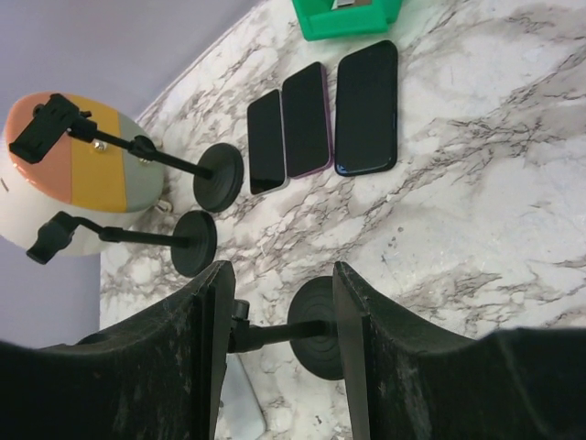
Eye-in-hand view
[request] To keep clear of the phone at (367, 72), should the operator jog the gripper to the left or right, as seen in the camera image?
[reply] left
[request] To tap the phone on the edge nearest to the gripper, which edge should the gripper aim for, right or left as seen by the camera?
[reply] left
